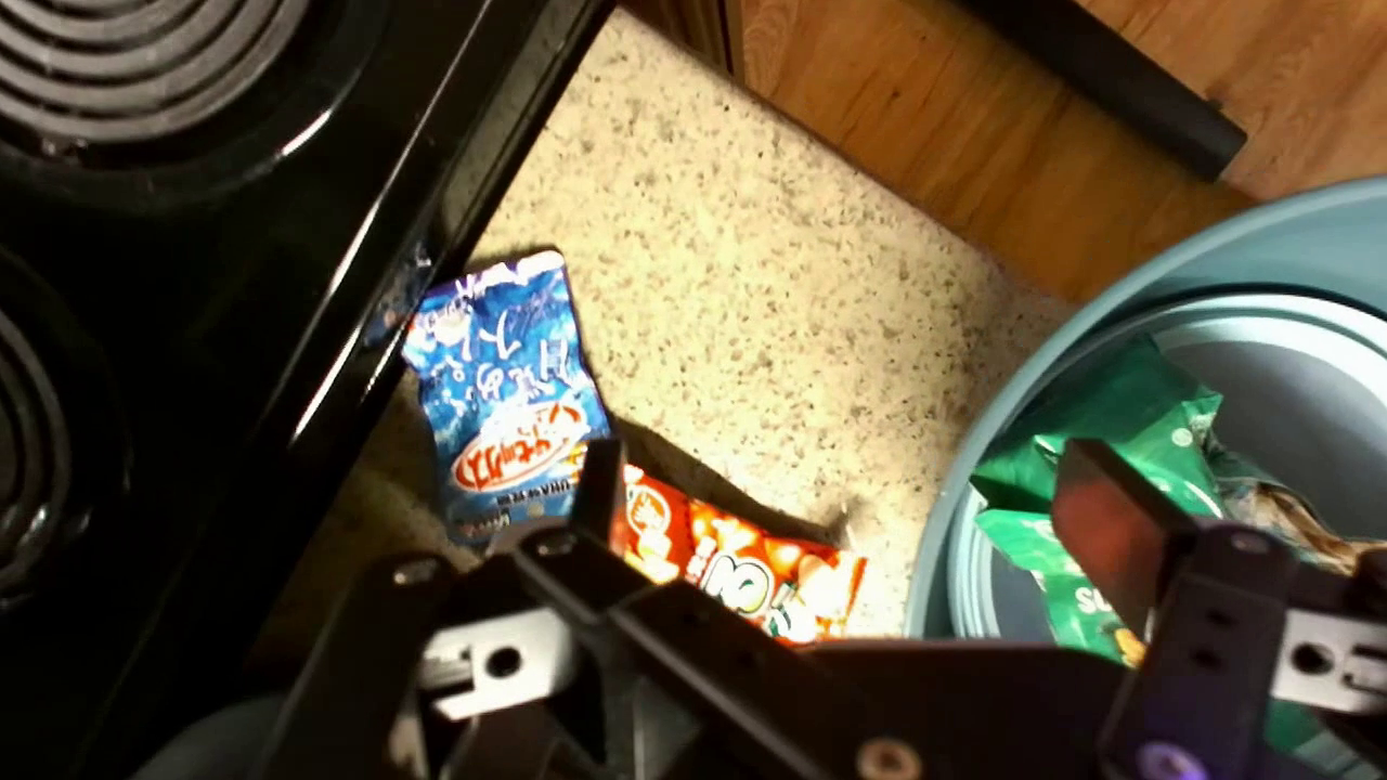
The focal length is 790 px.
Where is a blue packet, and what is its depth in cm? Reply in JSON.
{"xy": [504, 380], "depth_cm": 35.4}
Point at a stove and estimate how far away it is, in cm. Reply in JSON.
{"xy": [250, 272], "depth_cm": 31.5}
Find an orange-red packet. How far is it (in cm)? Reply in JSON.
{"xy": [748, 564], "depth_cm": 36.3}
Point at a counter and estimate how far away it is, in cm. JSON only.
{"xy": [748, 238], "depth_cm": 35.5}
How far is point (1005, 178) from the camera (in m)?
1.13
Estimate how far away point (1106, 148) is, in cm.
111.7
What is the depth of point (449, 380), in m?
0.36
